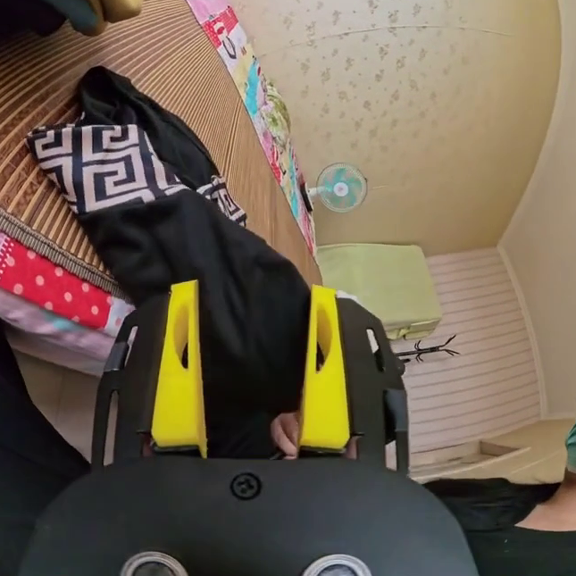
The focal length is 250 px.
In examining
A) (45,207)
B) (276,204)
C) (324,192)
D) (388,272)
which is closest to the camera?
(45,207)

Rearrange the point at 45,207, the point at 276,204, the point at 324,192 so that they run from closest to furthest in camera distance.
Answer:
the point at 45,207 → the point at 276,204 → the point at 324,192

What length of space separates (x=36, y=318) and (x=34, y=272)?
5.4 centimetres

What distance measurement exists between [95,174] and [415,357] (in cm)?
328.2

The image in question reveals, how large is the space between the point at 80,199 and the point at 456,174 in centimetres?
298.5

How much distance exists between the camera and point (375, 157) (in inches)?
81.17

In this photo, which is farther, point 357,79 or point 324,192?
point 324,192

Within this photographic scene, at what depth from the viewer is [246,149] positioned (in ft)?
2.712

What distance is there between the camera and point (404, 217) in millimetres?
2686

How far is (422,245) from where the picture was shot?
309.3 cm

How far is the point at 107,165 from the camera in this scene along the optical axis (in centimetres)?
21.2

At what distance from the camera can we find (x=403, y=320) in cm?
264.8

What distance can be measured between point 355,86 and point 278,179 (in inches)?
44.41

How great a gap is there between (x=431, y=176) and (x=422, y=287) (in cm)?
126.3

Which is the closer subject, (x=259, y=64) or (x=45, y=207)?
(x=45, y=207)

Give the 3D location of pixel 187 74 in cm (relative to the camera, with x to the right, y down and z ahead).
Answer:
(-24.3, -55.6, 47.7)

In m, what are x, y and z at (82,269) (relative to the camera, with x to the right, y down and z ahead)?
(-0.221, -0.021, 0.214)

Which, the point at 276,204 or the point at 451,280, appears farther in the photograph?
the point at 451,280

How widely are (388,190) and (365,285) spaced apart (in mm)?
1058

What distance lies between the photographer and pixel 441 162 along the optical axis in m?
2.047

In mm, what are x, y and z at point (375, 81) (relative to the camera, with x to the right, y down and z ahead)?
(698, -1523, 1460)

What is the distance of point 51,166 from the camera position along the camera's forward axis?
167 mm

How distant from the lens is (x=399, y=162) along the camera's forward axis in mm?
2099
